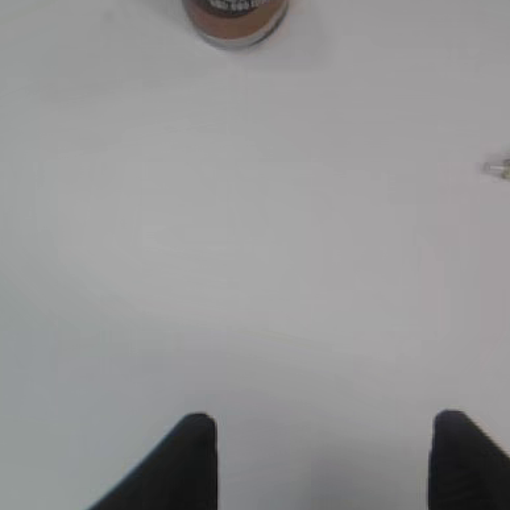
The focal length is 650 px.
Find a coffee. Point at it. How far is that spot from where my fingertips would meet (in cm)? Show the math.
Where the fingertips would meet: pixel (324, 459), depth: about 12.0 cm
Coffee: pixel (233, 20), depth: about 31.8 cm
Ahead = object depth - fingertip depth = 31.8 - 12.0 = 19.8 cm
Right of the fingertips: about -4.1 cm
Down from the fingertips: about -16.2 cm
Total distance = sqrt(ahead^2 + right^2 + down^2) = sqrt(19.8^2 + (-4.1)^2 + (-16.2)^2) = 25.9 cm
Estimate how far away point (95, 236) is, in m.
0.346
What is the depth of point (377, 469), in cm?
35.6
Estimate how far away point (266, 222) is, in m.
0.355
